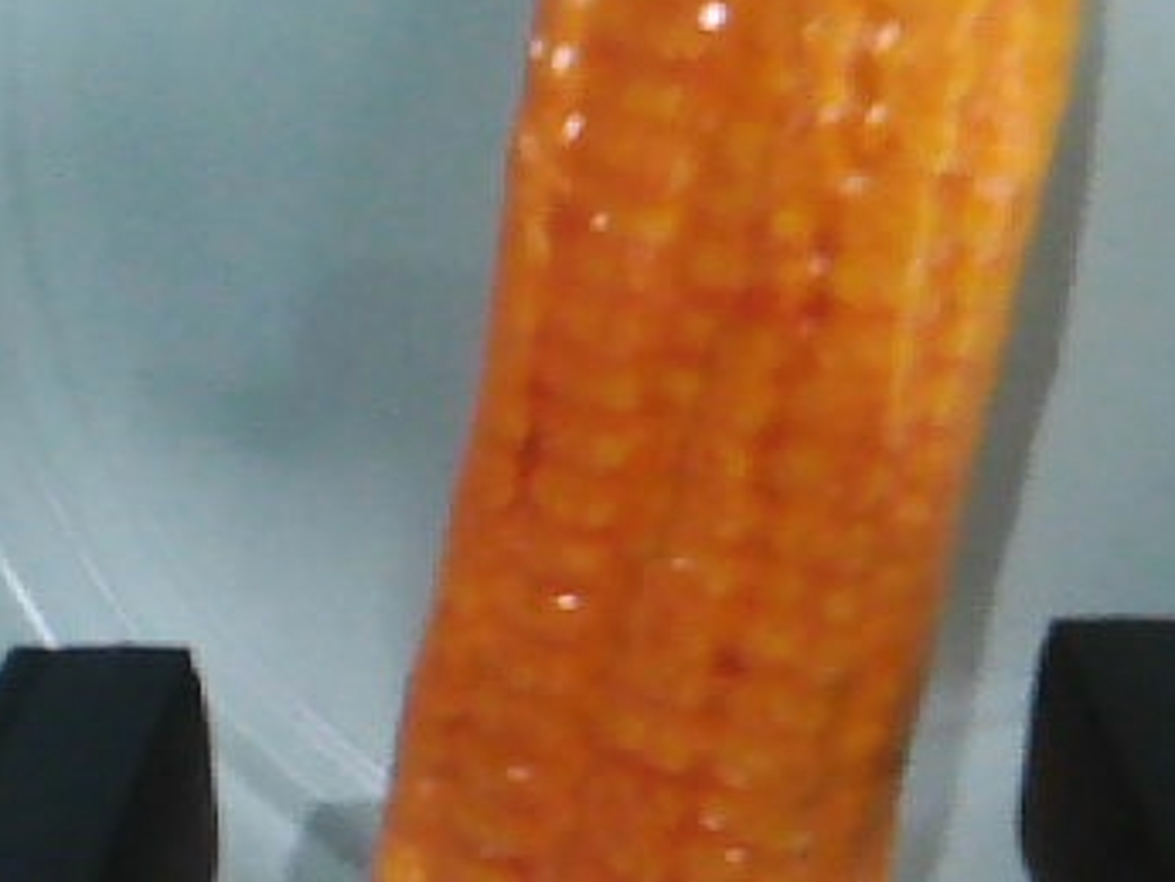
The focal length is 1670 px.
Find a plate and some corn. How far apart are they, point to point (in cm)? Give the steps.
Plate: at (15, 206), depth ~ 16.7 cm
Corn: at (778, 379), depth ~ 11.6 cm
Difference in the image plane ~ 7.1 cm
Depth difference = 16.7 - 11.6 = 5.1 cm
Distance = sqrt(difference in the image plane**2 + depth difference**2) = sqrt(7.1**2 + 5.1**2) = 8.7 cm
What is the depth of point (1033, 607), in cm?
15.0
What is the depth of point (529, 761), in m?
0.124
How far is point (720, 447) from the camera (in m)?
0.118
